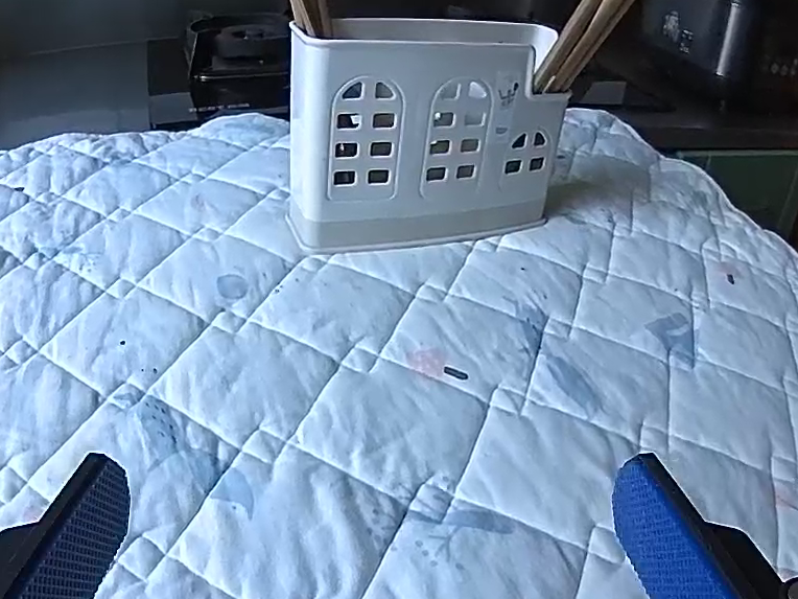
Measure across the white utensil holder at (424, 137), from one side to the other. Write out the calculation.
Real span ~ 15.7 cm
Edge pixels: (429, 20), (429, 243)
Span in the image = 243 - 20 = 223 px
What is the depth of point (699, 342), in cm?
37.4
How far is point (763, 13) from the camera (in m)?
0.84
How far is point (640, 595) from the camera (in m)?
0.23
